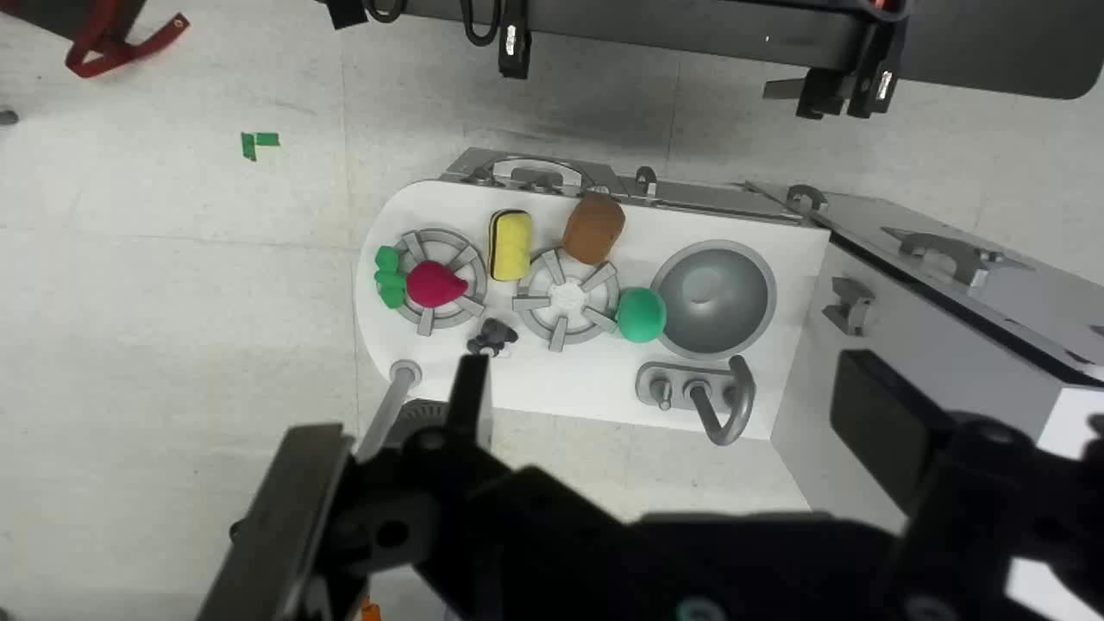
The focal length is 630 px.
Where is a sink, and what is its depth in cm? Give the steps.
Pixel: (724, 297)
Endpoints: (706, 240), (724, 358)
Apparent size = √((724 - 706)² + (358 - 240)²) = 119 px
Physical size ≈ 15.2 cm
Depth = focal length × physical size / apparent size = 630 × 15.2 / 119 = 80.5 cm
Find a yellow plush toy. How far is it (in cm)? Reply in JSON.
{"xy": [511, 247], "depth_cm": 74.5}
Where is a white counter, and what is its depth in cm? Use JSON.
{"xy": [552, 384], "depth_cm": 85.2}
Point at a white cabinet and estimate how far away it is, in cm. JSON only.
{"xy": [923, 331], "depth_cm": 57.3}
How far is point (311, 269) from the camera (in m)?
1.289
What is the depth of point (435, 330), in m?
0.839
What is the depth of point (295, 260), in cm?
128.2
